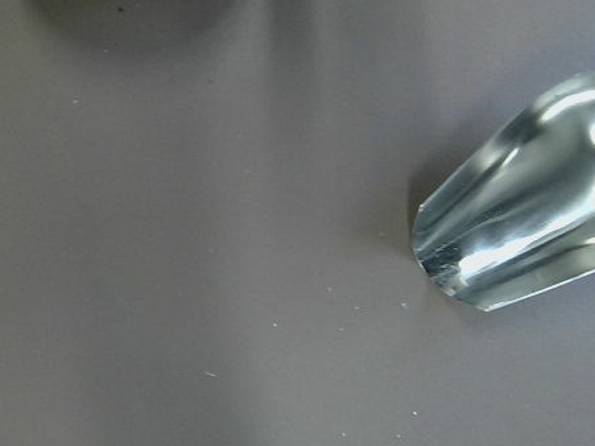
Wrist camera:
(1) Give the depth of the metal scoop at (558,188) relative to the camera. In m, please. No need to be exact.
Solution: 0.33 meters
(2) How much distance separates the camera from the point at (367,50)? In m, please. No need to be exact.
Solution: 0.35 meters
(3) What's the 3D distance the point at (557,157) to the point at (475,137)? In m, please. No need to be exact.
Solution: 0.05 meters
